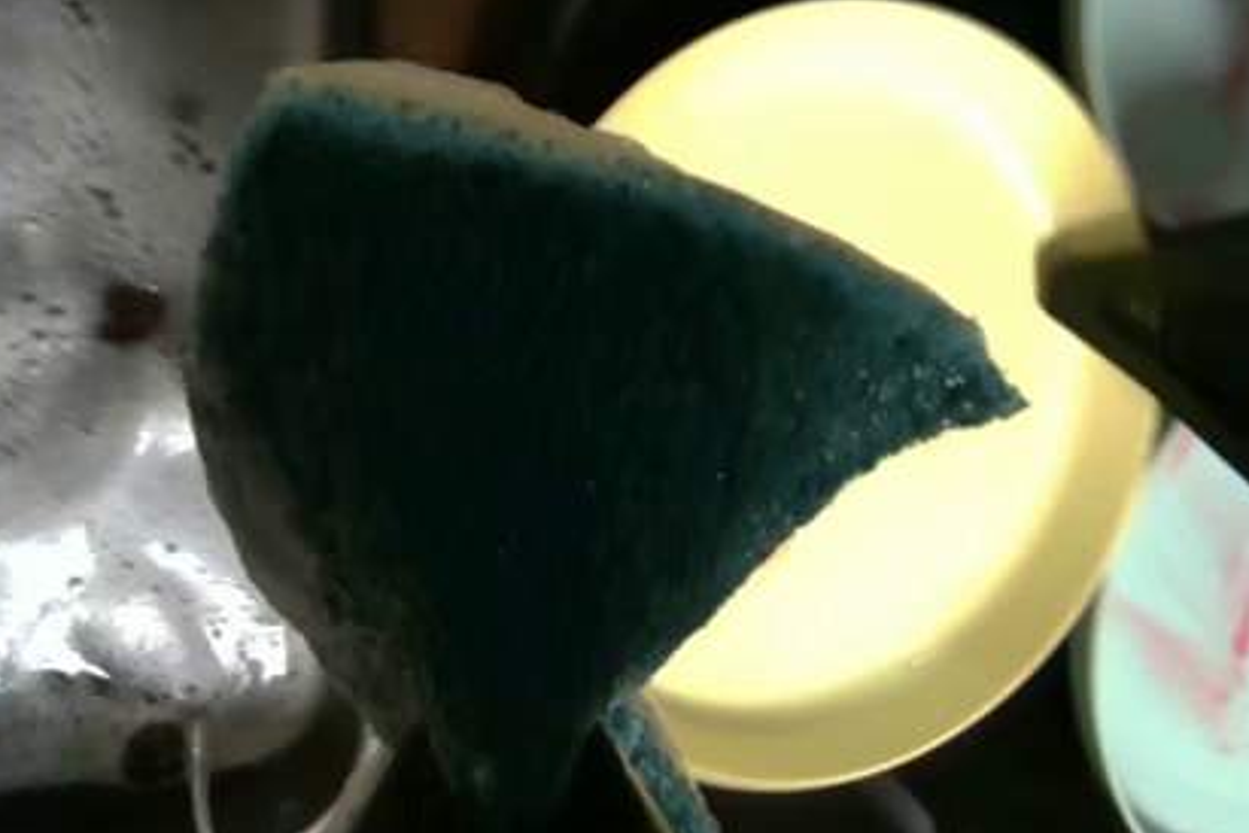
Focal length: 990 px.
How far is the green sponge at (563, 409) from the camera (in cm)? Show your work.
Real size ≈ 5.6 cm
Edges: (396, 745), (682, 171)
Apparent size = √((682 − 396)² + (745 − 171)²) = 641 px
Depth = focal length × real size / apparent size = 990 × 5.6 / 641 = 8.6 cm
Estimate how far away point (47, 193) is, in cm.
18.6
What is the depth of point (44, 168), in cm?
18.5
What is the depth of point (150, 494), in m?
0.199
